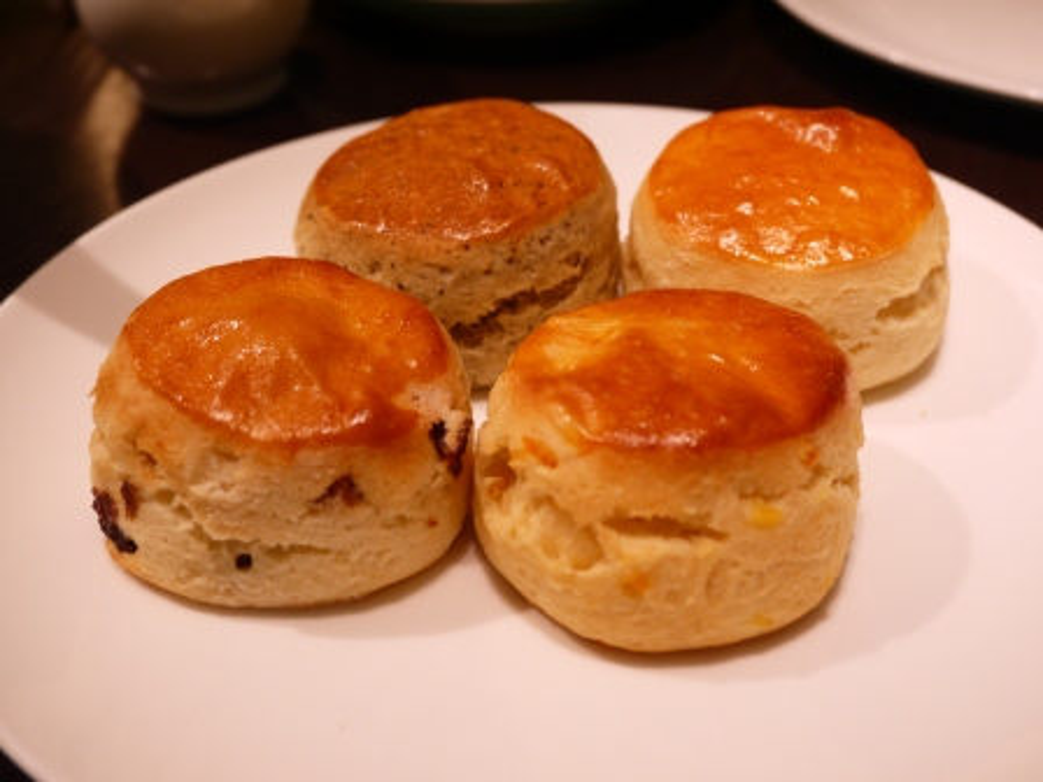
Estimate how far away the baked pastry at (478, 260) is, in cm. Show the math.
Endpoints: (372, 129), (599, 301)
Physical span ≈ 5.8 cm
Apparent span = √((599 - 372)² + (301 - 129)²) = 285 px
Focal length ≈ 1320 px
Depth = focal length · physical span / apparent span = 1320 · 5.8 / 285 = 26.9 cm
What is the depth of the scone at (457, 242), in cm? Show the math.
Endpoints: (362, 134), (588, 304)
Physical span ≈ 5.8 cm
Apparent span = √((588 - 362)² + (304 - 134)²) = 283 px
Depth = focal length · physical span / apparent span = 1320 · 5.8 / 283 = 27.1 cm
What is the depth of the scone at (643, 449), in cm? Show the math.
Endpoints: (474, 471), (858, 471)
Physical span ≈ 6.3 cm
Apparent span = 858 - 474 = 384 px
Depth = focal length · physical span / apparent span = 1320 · 6.3 / 384 = 21.7 cm
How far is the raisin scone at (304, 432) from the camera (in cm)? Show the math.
Endpoints: (90, 436), (472, 436)
Physical span ≈ 6.5 cm
Apparent span = 472 - 90 = 382 px
Depth = focal length · physical span / apparent span = 1320 · 6.5 / 382 = 22.5 cm
